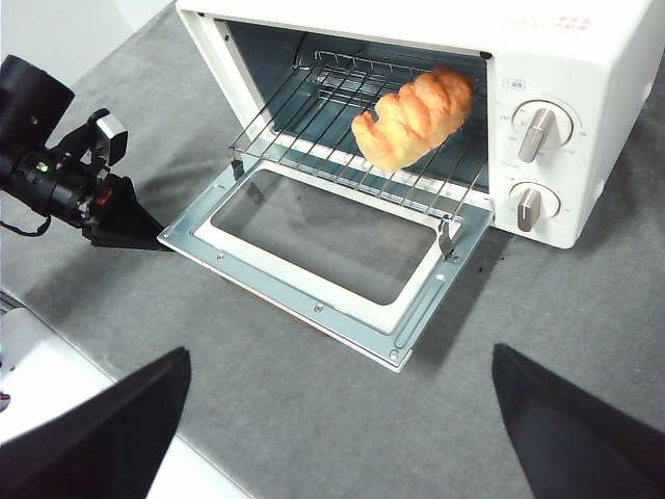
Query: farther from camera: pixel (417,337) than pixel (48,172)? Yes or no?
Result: no
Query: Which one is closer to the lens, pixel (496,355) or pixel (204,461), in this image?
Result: pixel (496,355)
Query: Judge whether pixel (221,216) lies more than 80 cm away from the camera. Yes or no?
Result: no
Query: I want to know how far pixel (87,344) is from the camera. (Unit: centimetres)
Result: roughly 48.6 cm
